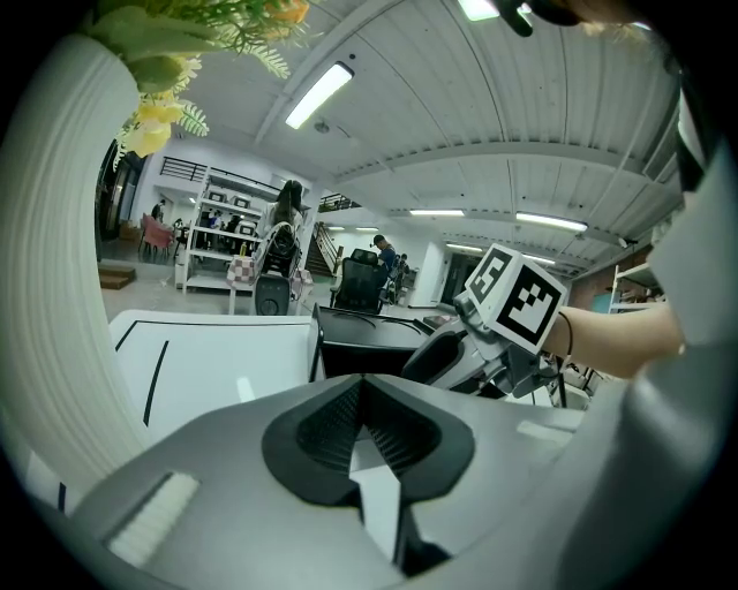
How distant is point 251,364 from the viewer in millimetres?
220

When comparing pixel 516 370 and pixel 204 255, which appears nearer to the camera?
pixel 516 370

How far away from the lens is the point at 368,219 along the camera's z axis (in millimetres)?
4788

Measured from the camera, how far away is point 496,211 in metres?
3.052

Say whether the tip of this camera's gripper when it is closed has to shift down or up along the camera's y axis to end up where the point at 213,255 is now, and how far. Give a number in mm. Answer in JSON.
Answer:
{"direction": "up", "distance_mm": 606}

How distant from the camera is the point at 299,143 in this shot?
250.9 centimetres

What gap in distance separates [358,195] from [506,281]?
4709 mm

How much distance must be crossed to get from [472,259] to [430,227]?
1524 millimetres

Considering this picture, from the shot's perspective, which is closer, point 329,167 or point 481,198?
point 481,198

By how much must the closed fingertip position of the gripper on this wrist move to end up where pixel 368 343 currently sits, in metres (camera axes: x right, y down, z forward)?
(-0.002, 0.021, 0.128)

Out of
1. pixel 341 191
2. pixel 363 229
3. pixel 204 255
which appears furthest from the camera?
pixel 363 229

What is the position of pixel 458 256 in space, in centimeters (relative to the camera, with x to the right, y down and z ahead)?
(278.2, -103.0, 470.9)

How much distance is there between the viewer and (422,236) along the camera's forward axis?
4822mm

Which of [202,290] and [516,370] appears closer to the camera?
[516,370]

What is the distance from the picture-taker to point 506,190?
7.424ft

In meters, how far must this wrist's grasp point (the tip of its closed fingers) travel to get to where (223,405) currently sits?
0.176

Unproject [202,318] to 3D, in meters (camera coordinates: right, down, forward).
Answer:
(-0.338, 0.058, 0.284)

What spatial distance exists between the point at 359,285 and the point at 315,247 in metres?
3.309

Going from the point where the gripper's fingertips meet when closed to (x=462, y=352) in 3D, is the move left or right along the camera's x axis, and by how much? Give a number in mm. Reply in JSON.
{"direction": "right", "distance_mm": 93}

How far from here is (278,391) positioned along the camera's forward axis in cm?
19.1

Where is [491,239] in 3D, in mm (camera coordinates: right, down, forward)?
(3578, -1463, 4124)

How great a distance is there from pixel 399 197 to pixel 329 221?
2.187 metres

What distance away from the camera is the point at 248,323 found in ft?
1.111

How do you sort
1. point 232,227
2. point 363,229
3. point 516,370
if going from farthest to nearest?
point 363,229
point 232,227
point 516,370

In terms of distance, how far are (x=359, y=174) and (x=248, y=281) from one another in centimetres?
297.6

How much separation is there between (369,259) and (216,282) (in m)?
2.559

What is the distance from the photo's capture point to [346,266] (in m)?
2.095
